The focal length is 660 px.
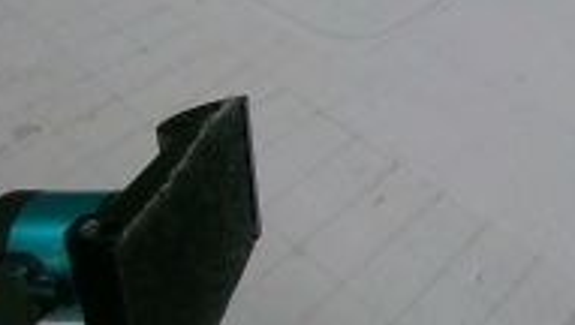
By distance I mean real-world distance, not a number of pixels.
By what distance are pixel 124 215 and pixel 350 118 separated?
0.180 m

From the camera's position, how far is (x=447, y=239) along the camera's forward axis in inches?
8.12

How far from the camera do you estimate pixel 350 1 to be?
0.980 feet

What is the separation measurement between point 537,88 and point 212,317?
201mm

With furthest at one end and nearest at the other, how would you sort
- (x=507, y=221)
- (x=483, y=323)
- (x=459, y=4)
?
(x=459, y=4)
(x=507, y=221)
(x=483, y=323)

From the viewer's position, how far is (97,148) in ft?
0.799

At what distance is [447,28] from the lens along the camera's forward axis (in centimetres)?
28.1

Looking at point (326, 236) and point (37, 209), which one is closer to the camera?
point (37, 209)

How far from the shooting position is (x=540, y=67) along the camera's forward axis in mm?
260

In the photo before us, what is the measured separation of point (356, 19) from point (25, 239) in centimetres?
22.7

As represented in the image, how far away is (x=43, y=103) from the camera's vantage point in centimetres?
26.1

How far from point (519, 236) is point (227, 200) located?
136 millimetres

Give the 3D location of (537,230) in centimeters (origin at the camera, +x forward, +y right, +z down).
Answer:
(20.5, 8.1, 2.3)

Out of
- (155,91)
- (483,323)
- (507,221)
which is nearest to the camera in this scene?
(483,323)

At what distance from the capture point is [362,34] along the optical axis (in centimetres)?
28.1

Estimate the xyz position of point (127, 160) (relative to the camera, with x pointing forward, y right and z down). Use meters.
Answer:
(0.239, -0.052, -0.001)

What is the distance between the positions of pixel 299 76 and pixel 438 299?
111 mm

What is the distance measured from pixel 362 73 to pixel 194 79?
66mm

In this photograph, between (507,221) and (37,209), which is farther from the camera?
(507,221)

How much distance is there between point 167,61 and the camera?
27.5cm

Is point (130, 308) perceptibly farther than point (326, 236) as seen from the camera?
No

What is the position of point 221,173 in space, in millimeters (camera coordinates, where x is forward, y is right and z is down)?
(95, -9, 1)

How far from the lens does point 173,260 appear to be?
8.0 cm
